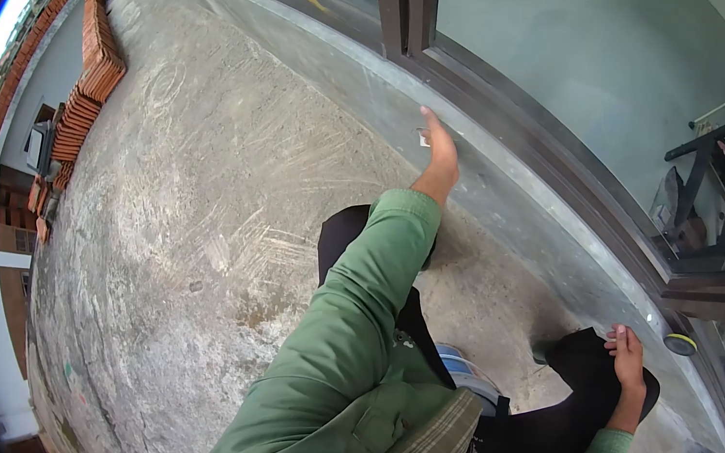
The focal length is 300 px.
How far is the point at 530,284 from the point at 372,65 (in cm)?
81.2

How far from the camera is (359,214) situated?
1.508 ft

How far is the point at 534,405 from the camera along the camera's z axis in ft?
2.629

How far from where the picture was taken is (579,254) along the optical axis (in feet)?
1.508

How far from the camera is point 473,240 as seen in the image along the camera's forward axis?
0.902 meters

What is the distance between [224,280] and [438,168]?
884mm

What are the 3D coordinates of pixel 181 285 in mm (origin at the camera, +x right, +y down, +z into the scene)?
(-739, 231, 1032)

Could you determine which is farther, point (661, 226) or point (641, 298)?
point (661, 226)

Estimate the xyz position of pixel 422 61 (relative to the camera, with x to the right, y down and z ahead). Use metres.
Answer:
(0.097, -0.293, 0.464)

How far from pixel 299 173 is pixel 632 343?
106.7 cm

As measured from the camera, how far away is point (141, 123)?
1.200 m

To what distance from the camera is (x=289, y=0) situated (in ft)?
1.874

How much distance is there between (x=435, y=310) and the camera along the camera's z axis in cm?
90.1

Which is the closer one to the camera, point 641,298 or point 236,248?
point 641,298

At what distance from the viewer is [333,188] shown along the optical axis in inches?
39.16

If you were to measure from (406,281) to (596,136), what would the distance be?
0.878m

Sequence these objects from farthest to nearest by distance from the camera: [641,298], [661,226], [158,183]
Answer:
[158,183], [661,226], [641,298]

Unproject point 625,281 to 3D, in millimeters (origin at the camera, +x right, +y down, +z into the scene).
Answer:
(507, 112, 406)

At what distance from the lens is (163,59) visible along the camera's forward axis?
1.229 m

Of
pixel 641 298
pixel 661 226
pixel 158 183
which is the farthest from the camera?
pixel 158 183

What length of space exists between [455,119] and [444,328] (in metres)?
0.660

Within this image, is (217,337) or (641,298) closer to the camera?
(641,298)

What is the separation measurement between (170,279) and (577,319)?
1.571 m
